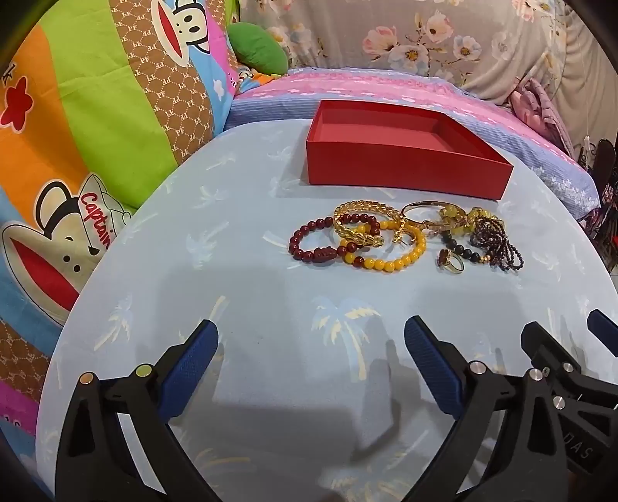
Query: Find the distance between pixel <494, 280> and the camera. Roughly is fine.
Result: 148 mm
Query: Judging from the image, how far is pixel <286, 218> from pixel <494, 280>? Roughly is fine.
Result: 187 mm
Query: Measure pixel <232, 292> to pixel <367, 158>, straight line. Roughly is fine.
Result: 170 mm
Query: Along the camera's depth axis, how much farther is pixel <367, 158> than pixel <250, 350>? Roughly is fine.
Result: 87 mm
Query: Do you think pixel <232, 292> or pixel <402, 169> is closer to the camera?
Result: pixel <232, 292>
